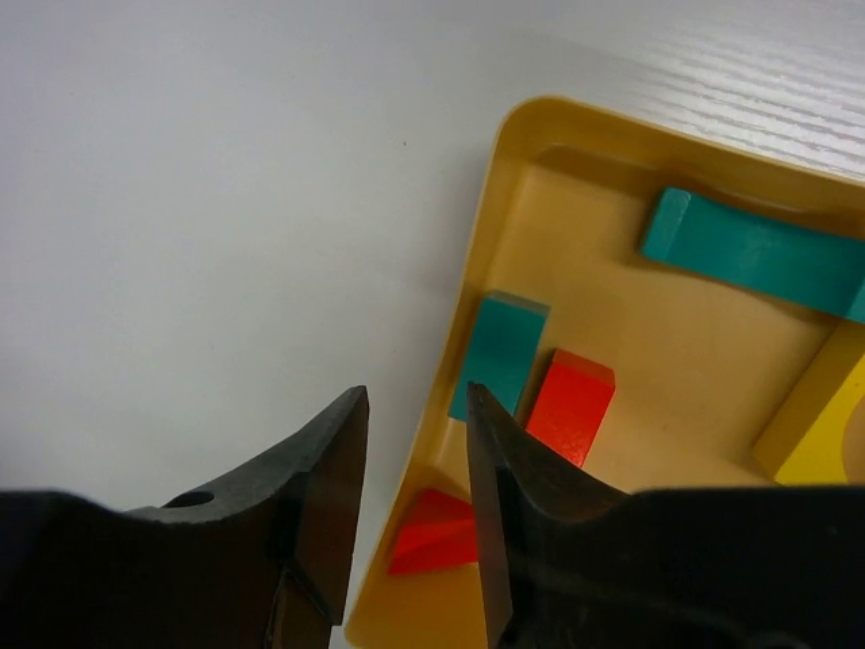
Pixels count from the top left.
Does moving the red block at (572,406) rightward, as the camera sees it, eat into the gap between it and the yellow block at (823,419)?

yes

If a detector's box for the red block at (572,406) landed squarely on the red wedge, is the box displaced to the left or right of where it belongs?

left

Is there more horizontal room between the yellow block at (823,419) and the right edge of the photo than between it and the left edge?

no

Scanning sideways across the image, starting from which edge, left or right, would the teal bar turn up later?

left

Should an alarm that triggers when the teal bar is right of the gripper in the camera view stay silent?

no

To crop the red wedge out of the photo while keeping the red block at (572,406), which edge should you trim from: bottom or top?

bottom

